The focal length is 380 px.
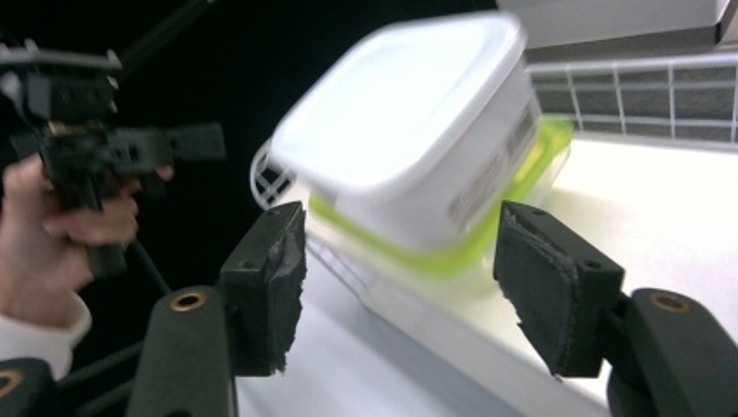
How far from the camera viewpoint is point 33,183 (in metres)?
0.277

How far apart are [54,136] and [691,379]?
13.18 inches

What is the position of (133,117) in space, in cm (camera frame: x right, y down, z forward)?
(-61.6, -23.8, 98.4)

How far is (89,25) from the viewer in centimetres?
86.0

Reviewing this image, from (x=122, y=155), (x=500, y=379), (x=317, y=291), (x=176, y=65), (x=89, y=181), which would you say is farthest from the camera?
(x=176, y=65)

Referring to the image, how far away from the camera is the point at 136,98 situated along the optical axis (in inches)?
38.28

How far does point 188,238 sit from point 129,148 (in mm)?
1039

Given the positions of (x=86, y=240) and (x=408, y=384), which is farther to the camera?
(x=408, y=384)

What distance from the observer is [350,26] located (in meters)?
1.220

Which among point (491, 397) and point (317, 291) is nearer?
point (491, 397)

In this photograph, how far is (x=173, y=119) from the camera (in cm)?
103.6

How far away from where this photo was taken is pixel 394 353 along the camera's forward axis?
44.7 centimetres

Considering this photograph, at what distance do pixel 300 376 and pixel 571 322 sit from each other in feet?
1.586

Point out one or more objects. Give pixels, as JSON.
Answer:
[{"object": "container", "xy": [418, 131]}]

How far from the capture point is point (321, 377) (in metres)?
0.476

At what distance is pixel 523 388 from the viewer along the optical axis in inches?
13.39

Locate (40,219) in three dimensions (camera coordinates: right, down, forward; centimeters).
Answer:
(-25.9, 0.9, 29.7)
